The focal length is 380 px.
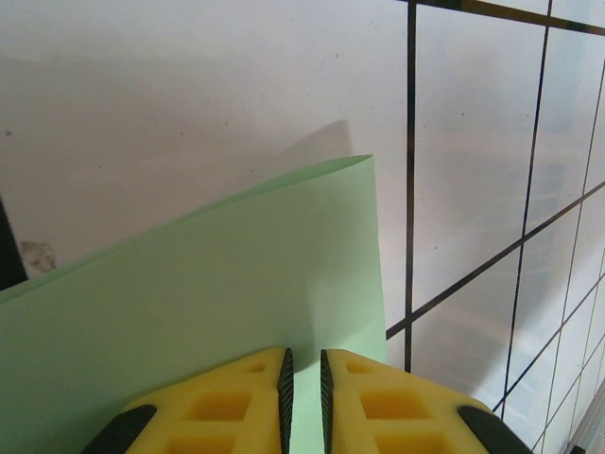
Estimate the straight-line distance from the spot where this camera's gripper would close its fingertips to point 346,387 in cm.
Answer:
2.5

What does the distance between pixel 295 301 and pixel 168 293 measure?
1.23 inches

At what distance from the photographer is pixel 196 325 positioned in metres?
0.07

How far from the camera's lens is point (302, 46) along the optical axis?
0.08 meters

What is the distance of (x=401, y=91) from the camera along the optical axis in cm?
10.4

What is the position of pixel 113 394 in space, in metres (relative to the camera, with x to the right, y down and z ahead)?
(-0.033, 0.029, 0.066)

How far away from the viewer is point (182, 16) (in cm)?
6.3

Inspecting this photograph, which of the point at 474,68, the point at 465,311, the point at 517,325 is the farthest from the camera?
the point at 517,325

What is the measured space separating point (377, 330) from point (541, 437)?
0.30 metres

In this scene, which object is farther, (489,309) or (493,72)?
(489,309)

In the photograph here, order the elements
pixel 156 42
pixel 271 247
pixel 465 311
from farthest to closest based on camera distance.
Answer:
pixel 465 311 → pixel 271 247 → pixel 156 42

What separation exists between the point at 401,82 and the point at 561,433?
1.403 feet

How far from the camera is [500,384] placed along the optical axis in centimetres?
21.1

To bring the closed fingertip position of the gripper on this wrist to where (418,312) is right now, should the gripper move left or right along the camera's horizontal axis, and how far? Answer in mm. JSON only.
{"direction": "right", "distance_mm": 41}

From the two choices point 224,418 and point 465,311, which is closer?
point 224,418

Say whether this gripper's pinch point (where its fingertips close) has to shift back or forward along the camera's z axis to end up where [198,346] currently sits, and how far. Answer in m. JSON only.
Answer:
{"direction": "back", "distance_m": 0.019}

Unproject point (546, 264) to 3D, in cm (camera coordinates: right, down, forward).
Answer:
(14.9, 2.1, 22.5)

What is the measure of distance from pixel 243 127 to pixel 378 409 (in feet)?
0.20

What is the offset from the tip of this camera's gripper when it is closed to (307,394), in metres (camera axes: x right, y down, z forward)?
(0.000, 0.010, 0.005)

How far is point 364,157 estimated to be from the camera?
97 mm

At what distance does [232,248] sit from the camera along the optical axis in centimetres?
7.5

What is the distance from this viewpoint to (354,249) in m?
0.10

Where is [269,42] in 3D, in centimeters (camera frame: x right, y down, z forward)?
(-0.6, -3.7, 7.4)

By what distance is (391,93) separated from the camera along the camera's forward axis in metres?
0.10

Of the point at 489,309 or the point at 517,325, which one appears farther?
the point at 517,325
